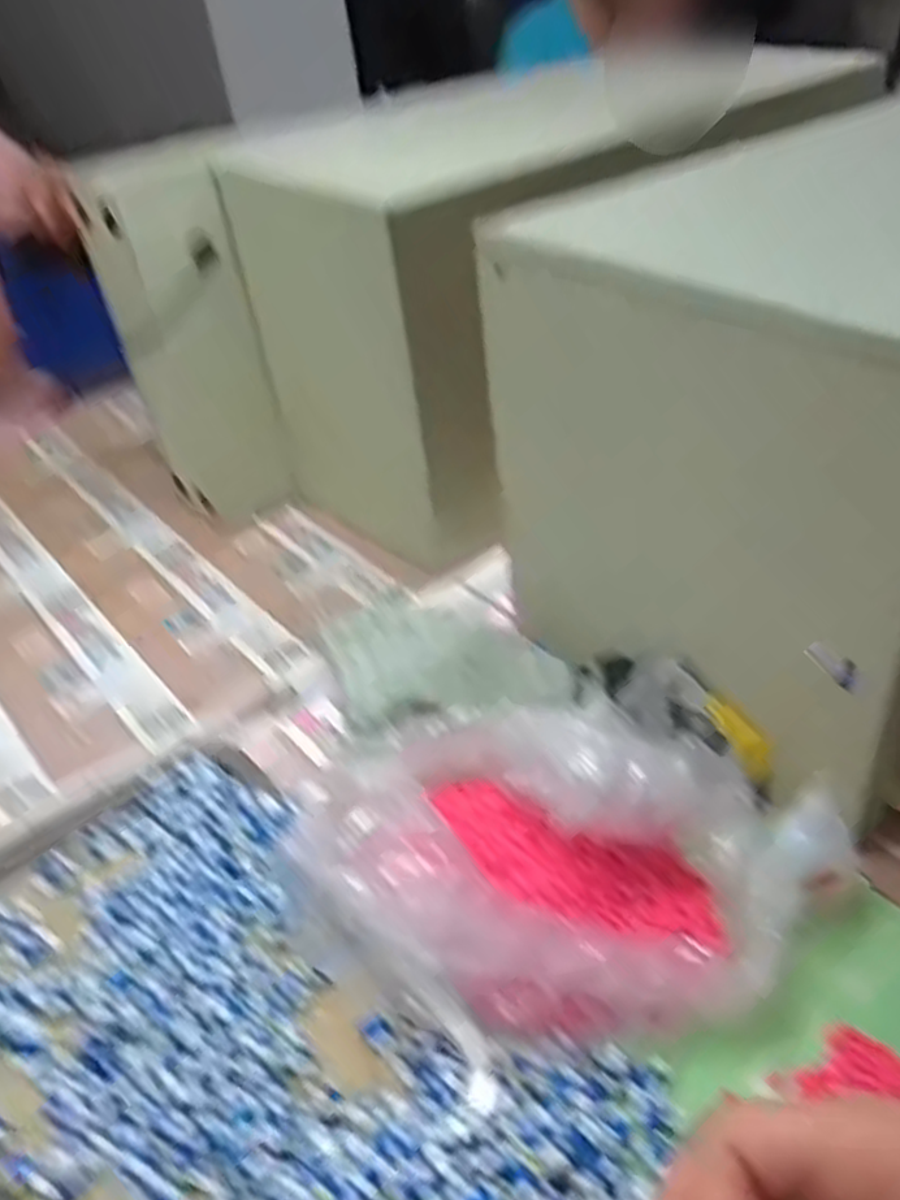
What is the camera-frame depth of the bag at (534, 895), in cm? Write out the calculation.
Edge pixels: (288, 866), (854, 866)
Real span across the view ≈ 28.0 cm
Span in pixels = 854 - 288 = 566 px
Focal length ≈ 910 px
Distance from the camera = focal length * real span / span in pixels = 910 * 28.0 / 566 = 45.0 cm
